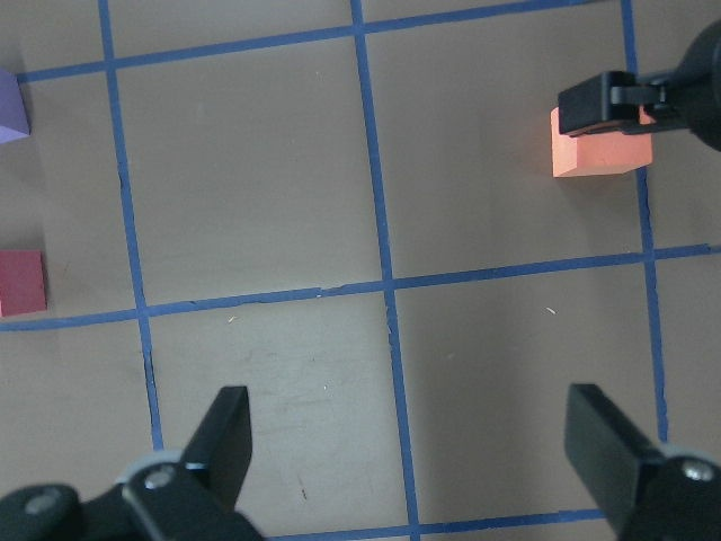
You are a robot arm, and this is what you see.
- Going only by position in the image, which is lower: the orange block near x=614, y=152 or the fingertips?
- The fingertips
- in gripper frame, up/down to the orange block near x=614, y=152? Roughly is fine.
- 8 cm up
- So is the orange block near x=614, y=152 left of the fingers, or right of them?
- Right
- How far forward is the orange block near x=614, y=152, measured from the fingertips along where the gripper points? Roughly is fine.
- Approximately 29 cm
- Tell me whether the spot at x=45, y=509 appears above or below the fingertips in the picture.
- Below
